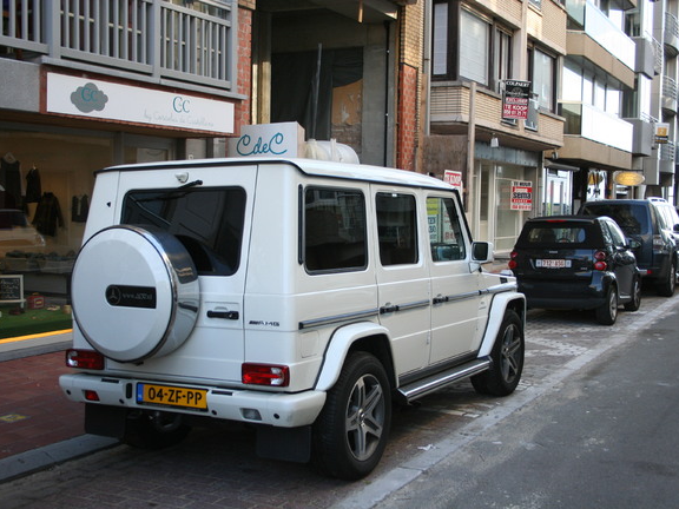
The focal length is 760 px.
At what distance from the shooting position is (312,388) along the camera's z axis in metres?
4.48

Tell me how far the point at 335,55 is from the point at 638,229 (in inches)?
288

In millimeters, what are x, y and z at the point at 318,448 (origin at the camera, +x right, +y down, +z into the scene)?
(-126, 1186, 4640)

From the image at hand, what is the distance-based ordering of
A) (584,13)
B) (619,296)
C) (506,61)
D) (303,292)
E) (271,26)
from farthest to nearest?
(584,13) → (506,61) → (271,26) → (619,296) → (303,292)

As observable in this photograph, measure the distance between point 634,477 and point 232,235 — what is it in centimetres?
309

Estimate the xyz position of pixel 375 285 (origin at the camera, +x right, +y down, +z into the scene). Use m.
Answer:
(0.25, 0.21, 5.16)

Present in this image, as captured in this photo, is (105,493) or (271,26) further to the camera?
(271,26)

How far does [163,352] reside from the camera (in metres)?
4.55

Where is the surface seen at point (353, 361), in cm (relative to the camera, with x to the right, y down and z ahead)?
(9, 67, 479)

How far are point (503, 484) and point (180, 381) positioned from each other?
2.17m

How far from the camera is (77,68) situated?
858 cm

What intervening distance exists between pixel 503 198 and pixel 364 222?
18.6m

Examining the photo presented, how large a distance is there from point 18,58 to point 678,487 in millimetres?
7724

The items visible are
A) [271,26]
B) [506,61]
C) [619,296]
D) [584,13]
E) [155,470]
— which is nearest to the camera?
[155,470]

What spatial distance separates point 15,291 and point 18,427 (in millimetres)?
3647

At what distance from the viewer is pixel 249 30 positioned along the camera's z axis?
36.4 feet

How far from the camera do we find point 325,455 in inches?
183

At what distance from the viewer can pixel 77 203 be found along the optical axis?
10077 mm

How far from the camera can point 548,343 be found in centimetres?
1048

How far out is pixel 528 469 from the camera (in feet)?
17.0

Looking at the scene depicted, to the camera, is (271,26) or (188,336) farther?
(271,26)

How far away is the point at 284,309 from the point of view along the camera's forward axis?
434cm

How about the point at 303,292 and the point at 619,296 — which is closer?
the point at 303,292
